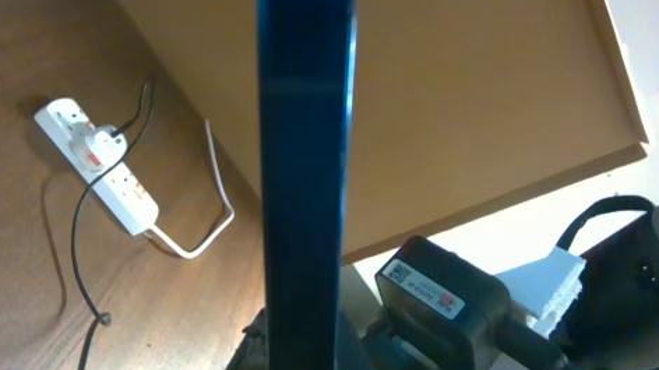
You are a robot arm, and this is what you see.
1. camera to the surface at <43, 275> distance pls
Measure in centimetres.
approx. 48 centimetres
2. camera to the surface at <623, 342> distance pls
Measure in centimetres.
approx. 20 centimetres
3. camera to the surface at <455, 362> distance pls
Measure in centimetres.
approx. 17 centimetres
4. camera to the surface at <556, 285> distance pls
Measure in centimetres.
approx. 17 centimetres
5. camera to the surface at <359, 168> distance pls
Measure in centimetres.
approx. 97 centimetres
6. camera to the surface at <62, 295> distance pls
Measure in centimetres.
approx. 49 centimetres
